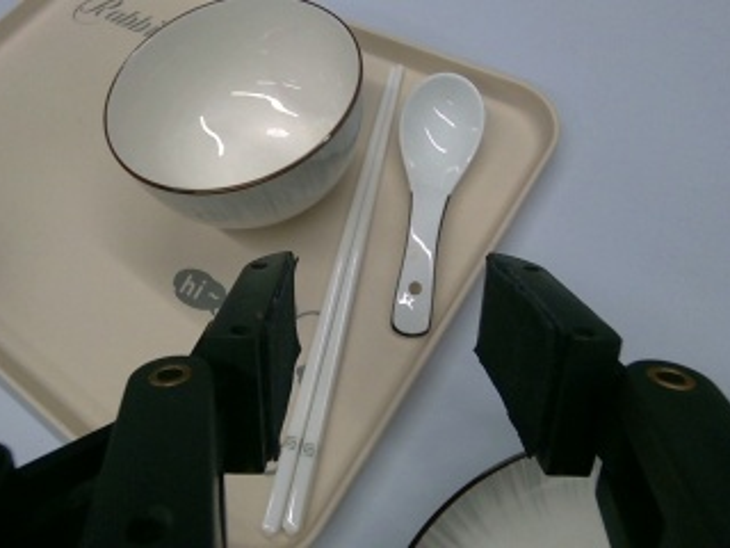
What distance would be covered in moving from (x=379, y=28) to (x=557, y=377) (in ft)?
0.947

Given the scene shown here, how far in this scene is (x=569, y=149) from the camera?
0.846 feet

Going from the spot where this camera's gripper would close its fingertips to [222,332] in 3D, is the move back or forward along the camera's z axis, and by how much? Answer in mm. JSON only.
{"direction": "back", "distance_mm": 36}

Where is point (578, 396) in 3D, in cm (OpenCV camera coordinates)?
(3.3, 1.9, 7.7)

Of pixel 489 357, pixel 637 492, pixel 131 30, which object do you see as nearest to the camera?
pixel 637 492

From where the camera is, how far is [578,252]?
234 mm

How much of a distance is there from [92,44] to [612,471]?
390 millimetres

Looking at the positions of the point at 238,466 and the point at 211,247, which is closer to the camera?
the point at 238,466

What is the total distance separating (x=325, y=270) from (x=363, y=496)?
0.102m

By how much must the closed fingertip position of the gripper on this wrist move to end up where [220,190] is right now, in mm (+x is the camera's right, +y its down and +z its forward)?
(-59, -40, 74)

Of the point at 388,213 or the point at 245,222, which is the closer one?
the point at 245,222

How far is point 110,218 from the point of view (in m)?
0.268

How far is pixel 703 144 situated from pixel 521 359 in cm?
23.1

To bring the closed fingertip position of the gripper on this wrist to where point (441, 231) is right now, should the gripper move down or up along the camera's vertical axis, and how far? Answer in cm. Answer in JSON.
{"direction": "up", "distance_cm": 2.9}

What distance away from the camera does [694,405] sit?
0.065 m

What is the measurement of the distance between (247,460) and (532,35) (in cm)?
29.9

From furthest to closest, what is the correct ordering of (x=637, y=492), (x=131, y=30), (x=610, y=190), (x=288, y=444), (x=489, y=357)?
(x=131, y=30) > (x=610, y=190) > (x=288, y=444) > (x=489, y=357) > (x=637, y=492)

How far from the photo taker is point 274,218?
21.3 centimetres

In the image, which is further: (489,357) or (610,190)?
(610,190)

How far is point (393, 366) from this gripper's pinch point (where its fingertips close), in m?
0.108

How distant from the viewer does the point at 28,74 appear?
327mm

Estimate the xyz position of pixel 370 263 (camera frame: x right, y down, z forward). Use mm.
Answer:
(2, -5, 238)

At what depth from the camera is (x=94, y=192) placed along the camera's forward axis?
276 millimetres

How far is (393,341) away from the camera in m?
0.220

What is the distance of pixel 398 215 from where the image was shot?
0.816ft

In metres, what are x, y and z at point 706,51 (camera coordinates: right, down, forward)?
(0.186, -0.122, 0.277)
